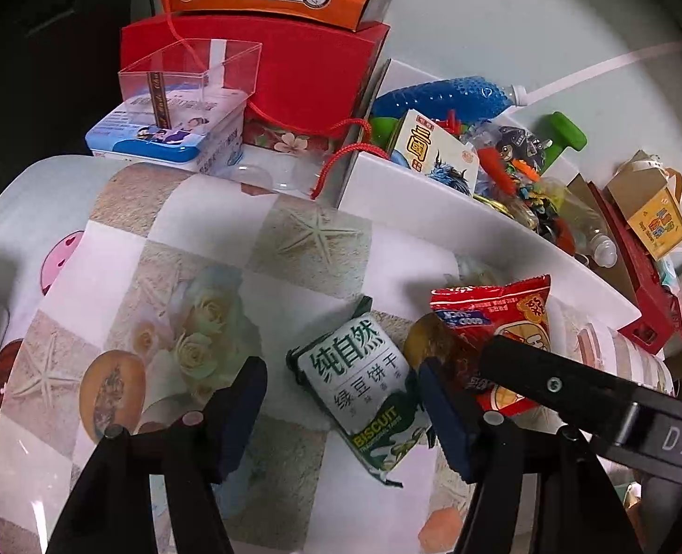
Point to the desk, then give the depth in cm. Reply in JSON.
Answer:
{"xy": [165, 229], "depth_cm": 13.7}

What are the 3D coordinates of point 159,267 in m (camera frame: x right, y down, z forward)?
(-0.095, -0.006, 0.130)

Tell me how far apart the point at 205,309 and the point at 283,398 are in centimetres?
5.7

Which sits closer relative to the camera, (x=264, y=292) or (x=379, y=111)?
(x=264, y=292)

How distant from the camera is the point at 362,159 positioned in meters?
0.175

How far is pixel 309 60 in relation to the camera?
21.1cm

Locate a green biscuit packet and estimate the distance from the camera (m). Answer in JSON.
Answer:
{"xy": [366, 388], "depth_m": 0.111}

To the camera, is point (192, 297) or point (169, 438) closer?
point (169, 438)

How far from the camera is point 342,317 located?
143 mm

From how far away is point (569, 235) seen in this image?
0.314 m

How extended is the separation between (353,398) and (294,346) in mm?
40

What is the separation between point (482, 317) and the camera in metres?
0.117

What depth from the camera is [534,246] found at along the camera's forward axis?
0.192m

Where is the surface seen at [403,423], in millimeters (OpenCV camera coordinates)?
(26, 61, 107)

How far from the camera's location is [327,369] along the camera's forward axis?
0.113 m

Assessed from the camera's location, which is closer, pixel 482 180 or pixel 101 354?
pixel 101 354

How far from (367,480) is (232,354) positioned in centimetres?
9.0

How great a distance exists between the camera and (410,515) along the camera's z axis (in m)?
0.107

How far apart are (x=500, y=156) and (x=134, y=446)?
0.424 meters
